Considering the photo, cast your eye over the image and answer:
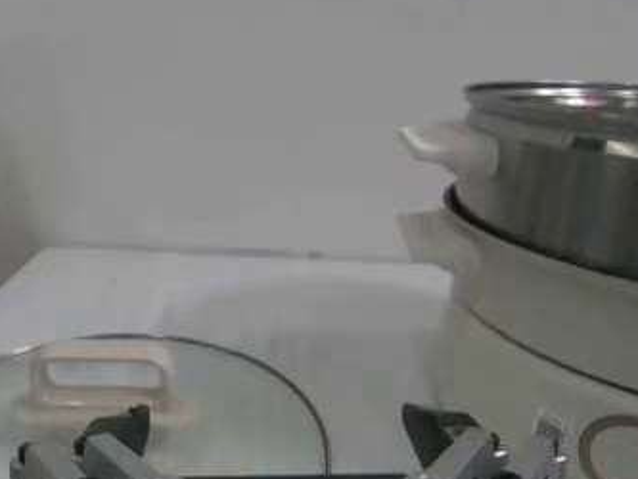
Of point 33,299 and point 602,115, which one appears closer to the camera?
point 602,115

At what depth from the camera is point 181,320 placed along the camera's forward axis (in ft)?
1.909

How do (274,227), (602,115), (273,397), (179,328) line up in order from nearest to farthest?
(602,115) < (273,397) < (179,328) < (274,227)

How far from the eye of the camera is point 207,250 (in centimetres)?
76.3

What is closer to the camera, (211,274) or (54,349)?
(54,349)

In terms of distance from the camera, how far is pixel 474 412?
0.402 m

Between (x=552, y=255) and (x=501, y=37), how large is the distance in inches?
16.84

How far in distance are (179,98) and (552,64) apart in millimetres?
402

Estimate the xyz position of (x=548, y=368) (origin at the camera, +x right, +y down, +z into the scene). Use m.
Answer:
(0.121, 0.070, 0.352)

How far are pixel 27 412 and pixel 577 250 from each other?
33.3 cm

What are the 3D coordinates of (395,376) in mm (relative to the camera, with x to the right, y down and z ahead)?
(60, 110, 513)

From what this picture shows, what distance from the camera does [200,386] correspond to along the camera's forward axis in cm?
46.8

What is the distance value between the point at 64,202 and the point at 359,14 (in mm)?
402

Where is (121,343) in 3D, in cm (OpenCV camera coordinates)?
(-12.4, 6.5, 38.0)

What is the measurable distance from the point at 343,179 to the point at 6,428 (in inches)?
18.13

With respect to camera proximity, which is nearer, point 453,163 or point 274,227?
point 453,163

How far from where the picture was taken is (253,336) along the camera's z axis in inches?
22.12

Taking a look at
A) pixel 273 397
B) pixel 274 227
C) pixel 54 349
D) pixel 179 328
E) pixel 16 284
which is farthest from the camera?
pixel 274 227

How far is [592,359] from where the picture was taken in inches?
13.17

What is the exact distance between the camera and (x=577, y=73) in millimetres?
710

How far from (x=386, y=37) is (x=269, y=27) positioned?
12.5cm

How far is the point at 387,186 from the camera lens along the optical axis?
2.443 ft

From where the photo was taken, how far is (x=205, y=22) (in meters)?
0.686
